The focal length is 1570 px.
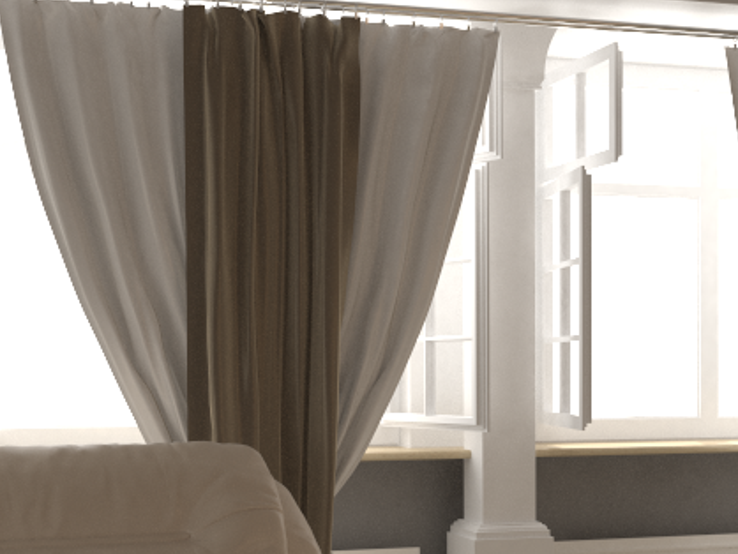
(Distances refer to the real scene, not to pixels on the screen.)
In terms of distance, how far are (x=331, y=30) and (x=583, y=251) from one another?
1168 mm

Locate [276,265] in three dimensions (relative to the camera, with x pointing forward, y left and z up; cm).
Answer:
(490, 29, 3)

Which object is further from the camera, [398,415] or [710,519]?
[710,519]

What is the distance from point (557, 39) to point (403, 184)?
43.9 inches

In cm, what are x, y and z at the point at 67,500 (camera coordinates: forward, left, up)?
(399, 76, -57)

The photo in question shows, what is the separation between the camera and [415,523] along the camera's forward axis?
5769 millimetres

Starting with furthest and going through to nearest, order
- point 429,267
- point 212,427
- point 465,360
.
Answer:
point 465,360, point 429,267, point 212,427

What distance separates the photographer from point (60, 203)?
15.6 ft

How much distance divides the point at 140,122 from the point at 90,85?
0.59 feet

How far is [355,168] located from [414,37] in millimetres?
487

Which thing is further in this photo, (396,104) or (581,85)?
(581,85)

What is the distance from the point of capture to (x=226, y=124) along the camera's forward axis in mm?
4854

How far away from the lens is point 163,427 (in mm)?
4812

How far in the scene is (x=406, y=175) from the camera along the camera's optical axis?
5.05 m

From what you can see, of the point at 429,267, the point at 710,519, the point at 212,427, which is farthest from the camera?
the point at 710,519

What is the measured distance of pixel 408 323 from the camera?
504 cm

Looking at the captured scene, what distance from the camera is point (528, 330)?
554 cm

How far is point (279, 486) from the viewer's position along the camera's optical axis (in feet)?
14.4

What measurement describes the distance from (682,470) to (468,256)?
1400 mm

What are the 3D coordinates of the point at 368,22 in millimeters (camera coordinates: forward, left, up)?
(5062, -1, 804)

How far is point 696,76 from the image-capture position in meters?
6.31

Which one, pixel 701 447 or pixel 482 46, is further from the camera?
pixel 701 447

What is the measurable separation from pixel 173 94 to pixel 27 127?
1.48 ft
